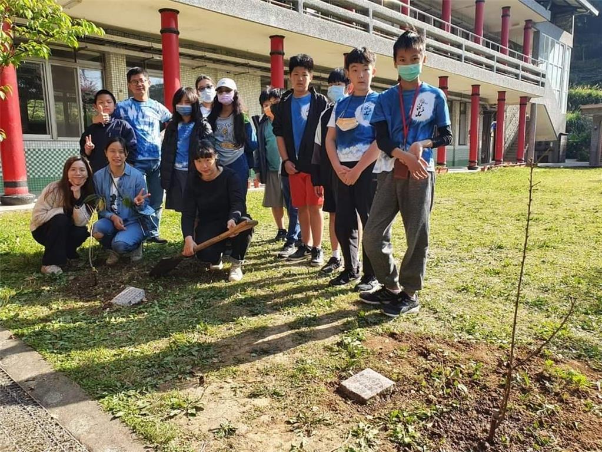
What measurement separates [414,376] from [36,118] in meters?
9.24

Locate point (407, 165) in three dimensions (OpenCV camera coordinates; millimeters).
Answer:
(638, -359, 2800)

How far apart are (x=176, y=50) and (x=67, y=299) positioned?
20.1ft

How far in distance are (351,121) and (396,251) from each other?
1.90 m

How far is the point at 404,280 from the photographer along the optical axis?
302cm

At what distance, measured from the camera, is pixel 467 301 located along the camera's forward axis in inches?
133

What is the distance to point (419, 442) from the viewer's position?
184 centimetres

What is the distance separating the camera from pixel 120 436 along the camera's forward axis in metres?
1.89

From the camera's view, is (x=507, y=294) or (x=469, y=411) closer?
(x=469, y=411)

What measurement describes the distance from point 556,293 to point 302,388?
233cm

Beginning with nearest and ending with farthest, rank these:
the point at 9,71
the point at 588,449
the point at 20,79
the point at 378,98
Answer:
the point at 588,449, the point at 378,98, the point at 9,71, the point at 20,79

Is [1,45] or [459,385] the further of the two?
[1,45]

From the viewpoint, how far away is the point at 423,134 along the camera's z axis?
290 cm

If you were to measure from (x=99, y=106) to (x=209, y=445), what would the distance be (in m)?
3.75

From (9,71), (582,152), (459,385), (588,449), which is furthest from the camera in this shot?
(582,152)

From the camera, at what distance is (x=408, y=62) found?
283cm

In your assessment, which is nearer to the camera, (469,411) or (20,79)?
(469,411)

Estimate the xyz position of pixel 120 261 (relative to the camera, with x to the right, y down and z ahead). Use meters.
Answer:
(-1.70, 0.33, 4.42)

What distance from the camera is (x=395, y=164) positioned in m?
2.92

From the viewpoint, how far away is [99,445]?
6.05 feet

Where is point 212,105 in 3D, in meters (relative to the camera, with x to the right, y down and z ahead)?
(-0.83, -1.12, 4.36)

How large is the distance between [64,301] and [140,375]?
1.45 m

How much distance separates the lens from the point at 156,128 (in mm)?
4954
